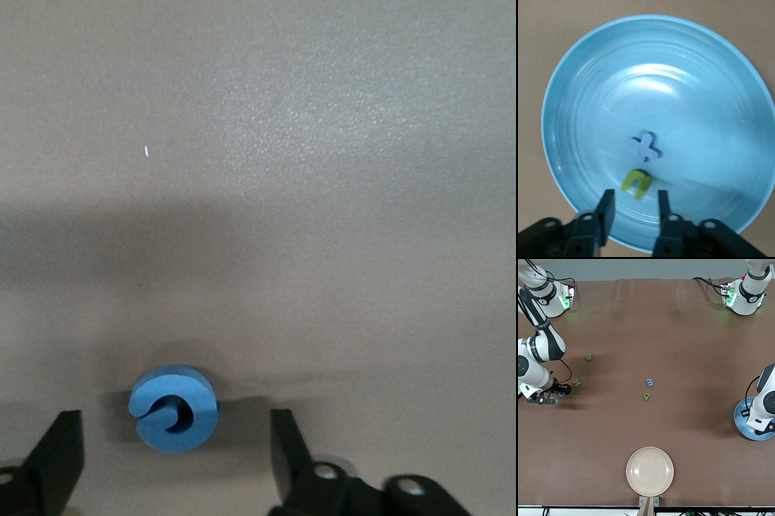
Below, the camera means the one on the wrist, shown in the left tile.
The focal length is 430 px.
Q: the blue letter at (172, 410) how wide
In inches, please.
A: Roughly 1.2 inches.
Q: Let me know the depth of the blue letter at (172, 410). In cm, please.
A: I'd estimate 15.6 centimetres.
